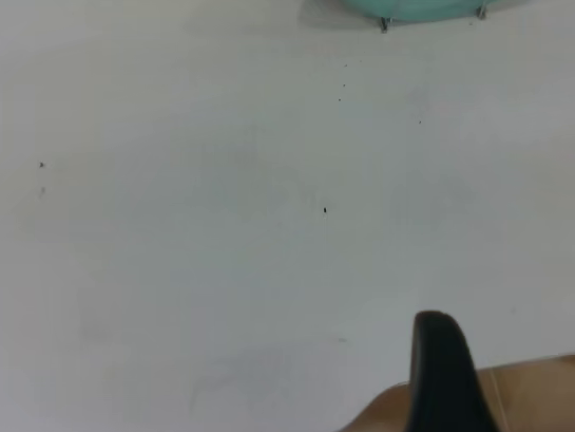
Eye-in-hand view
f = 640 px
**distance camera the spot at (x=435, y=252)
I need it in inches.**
18.5 in

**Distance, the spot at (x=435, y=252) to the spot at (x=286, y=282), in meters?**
0.111 m

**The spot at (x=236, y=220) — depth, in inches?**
18.9 in

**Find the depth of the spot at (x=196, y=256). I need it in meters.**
0.472 m

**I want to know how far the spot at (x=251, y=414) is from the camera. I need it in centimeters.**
43.6 cm

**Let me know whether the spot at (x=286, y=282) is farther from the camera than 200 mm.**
yes

